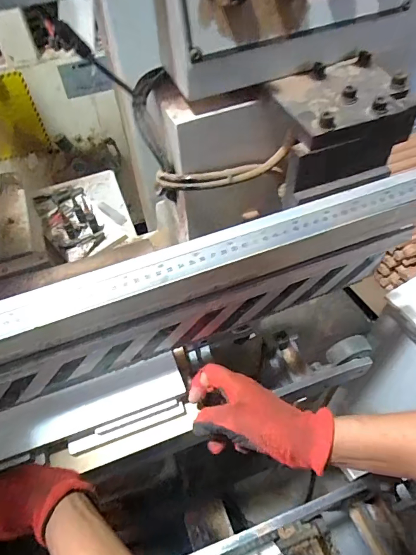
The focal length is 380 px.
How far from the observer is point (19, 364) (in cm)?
33.7

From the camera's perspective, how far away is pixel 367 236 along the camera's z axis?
0.387 m

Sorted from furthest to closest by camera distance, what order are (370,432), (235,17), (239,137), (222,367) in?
(222,367) → (239,137) → (370,432) → (235,17)

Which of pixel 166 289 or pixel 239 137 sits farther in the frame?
pixel 239 137

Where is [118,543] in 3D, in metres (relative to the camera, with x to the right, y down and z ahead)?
(-0.081, 0.239, 0.339)

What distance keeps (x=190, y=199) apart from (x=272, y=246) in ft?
0.549

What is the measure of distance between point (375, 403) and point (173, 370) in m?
0.594

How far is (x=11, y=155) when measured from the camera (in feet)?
4.551

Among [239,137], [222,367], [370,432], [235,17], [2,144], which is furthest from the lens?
[2,144]

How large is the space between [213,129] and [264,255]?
14.2cm

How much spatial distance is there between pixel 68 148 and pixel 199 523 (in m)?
1.294

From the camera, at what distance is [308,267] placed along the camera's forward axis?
393 millimetres

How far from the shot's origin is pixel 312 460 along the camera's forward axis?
36.8 centimetres

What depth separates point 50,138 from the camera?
1.391 metres

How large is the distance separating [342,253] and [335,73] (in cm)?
17.2

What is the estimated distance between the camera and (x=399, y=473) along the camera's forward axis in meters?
0.364

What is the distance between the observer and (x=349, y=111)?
332 millimetres

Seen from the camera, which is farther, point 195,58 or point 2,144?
point 2,144

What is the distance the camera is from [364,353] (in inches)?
20.38

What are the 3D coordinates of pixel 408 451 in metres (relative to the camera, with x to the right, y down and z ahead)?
(0.183, 0.159, 0.357)

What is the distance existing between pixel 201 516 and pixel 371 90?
37.63 inches

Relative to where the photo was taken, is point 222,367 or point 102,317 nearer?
point 102,317

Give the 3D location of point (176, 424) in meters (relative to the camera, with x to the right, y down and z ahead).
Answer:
(-0.038, 0.175, 0.455)
